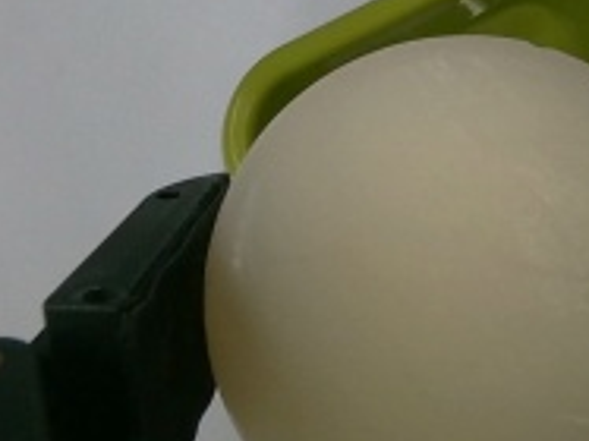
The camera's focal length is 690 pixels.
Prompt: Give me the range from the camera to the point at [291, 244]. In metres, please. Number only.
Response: 0.075

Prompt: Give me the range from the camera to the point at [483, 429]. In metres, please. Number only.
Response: 0.068

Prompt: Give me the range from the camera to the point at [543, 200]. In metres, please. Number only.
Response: 0.068

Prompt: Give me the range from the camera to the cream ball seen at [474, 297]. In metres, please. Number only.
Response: 0.068

